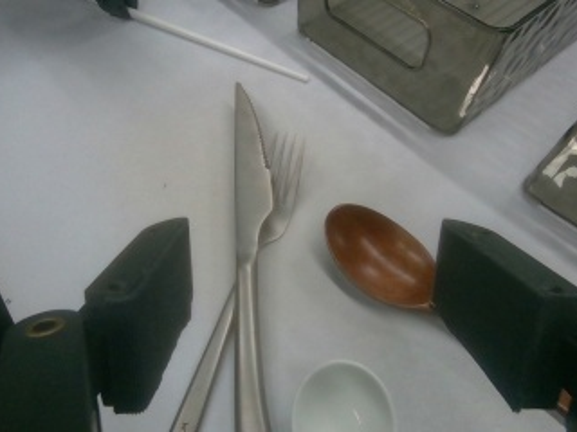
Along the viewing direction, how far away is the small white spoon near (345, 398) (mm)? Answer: 164 mm
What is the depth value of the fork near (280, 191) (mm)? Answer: 229 mm
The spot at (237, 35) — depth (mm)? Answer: 307 mm
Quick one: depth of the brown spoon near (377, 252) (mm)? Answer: 194 mm
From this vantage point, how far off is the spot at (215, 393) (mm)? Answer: 179 mm
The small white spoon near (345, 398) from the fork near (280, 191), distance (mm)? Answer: 115 mm
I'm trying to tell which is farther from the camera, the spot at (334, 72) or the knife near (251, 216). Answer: The spot at (334, 72)
